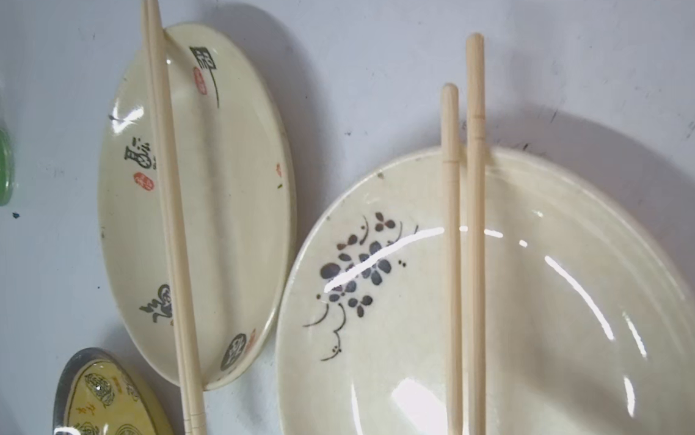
From the camera, the surface at [220, 415] is more distant than the plate at [614, 347] by 12.6 cm.
The camera depth at the surface at [429, 123] is 14.7 cm.
Looking through the camera, the surface at [368, 380] is about 15.0 cm away.
Judging by eye, the surface at [301, 409] is 16.2 cm from the camera.
